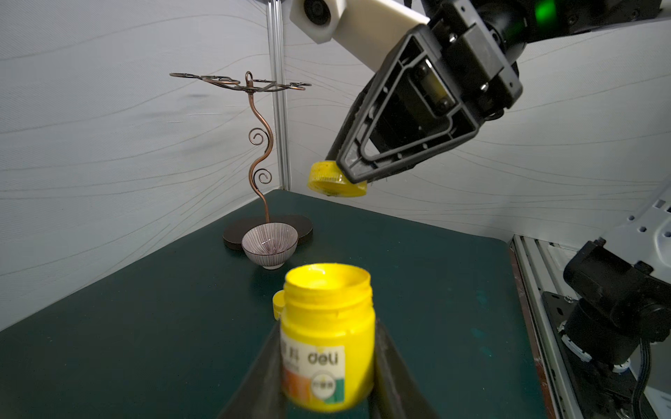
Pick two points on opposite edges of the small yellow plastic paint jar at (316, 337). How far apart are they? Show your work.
Actual size ≈ 2.9 cm
Edges: (281, 337), (374, 337)
Size in the image = 374 - 281 = 93 px
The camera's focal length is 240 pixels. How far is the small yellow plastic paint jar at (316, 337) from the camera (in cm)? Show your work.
Depth = focal length * actual size / size in the image = 240 * 2.9 / 93 = 7.5 cm
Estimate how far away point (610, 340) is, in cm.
28.7
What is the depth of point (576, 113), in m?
0.47
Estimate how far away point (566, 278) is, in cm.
31.2
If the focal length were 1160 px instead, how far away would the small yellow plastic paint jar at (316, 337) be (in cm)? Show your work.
Depth = focal length * actual size / size in the image = 1160 * 2.9 / 93 = 36.2 cm
